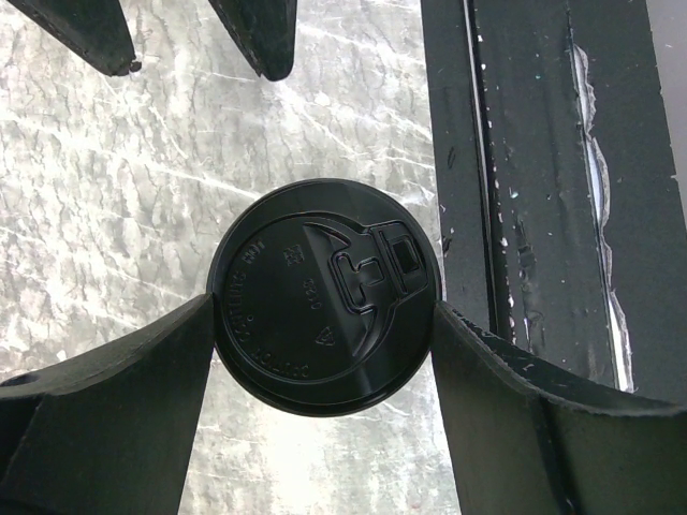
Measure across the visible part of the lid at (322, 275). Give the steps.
Real size ~ 8.3 cm
Edge pixels: (308, 181), (343, 413)
Size in pixels = sqrt((343 - 308)**2 + (413 - 181)**2) = 235 px
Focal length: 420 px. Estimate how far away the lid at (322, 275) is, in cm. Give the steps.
Depth = focal length * real size / size in pixels = 420 * 8.3 / 235 = 14.8 cm
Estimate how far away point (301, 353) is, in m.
0.144
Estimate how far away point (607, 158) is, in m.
0.272
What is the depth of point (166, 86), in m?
0.293
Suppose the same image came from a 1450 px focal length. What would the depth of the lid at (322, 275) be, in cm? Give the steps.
Depth = focal length * real size / size in pixels = 1450 * 8.3 / 235 = 51.2 cm
